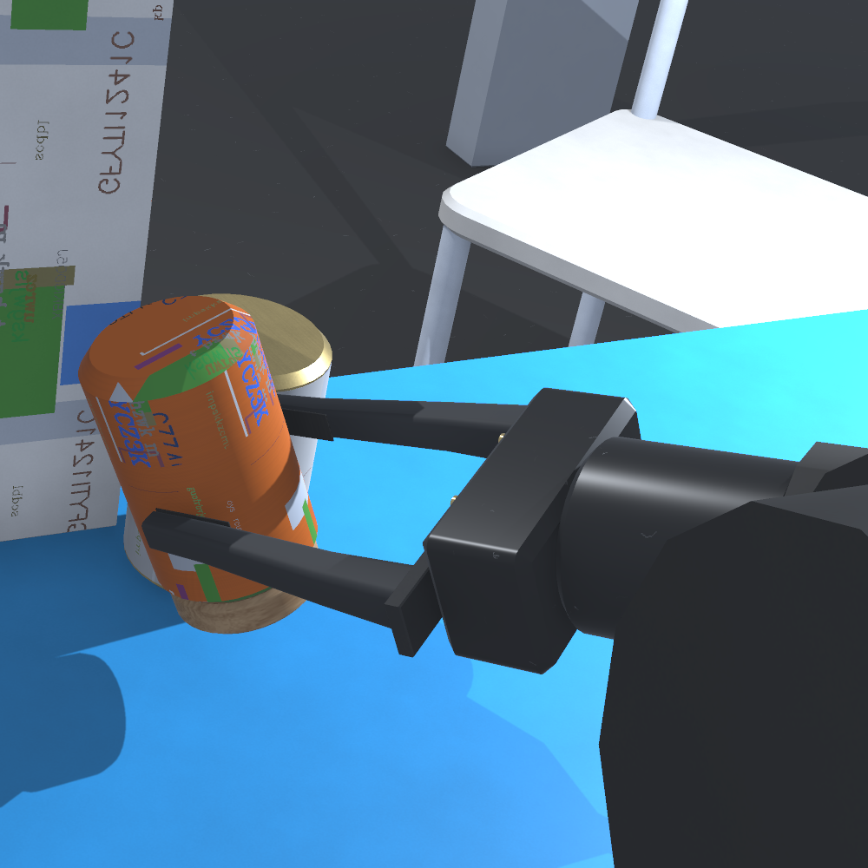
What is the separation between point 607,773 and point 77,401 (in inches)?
16.81

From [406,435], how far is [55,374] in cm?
15.7

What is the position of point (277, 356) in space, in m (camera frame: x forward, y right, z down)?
(0.638, -0.061, -0.030)

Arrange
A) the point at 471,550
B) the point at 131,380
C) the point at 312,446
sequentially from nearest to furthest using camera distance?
the point at 471,550, the point at 131,380, the point at 312,446

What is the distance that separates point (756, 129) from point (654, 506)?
2.89 metres

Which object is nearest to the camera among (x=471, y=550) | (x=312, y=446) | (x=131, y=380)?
(x=471, y=550)

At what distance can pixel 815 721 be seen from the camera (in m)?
0.23

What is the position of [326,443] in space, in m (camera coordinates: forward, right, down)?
(0.798, -0.053, 0.005)

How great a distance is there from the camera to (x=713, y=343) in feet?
3.20

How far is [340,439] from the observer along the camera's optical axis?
80.4 centimetres

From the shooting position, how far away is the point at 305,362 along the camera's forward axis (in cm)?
63.8

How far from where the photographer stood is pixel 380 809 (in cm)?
59.5

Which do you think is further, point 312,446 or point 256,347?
point 312,446

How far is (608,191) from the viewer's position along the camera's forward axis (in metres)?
1.56

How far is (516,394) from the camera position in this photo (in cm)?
87.7

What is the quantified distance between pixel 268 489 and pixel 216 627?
0.06 m

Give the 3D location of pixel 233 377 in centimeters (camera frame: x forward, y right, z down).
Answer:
(55.1, -6.8, -1.9)

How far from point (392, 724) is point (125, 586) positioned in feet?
0.42

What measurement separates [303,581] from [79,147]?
0.635 feet

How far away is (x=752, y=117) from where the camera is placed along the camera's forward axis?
3303 mm

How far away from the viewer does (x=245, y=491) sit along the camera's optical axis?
1.870ft

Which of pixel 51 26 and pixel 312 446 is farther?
pixel 312 446

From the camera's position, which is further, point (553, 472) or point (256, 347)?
point (256, 347)
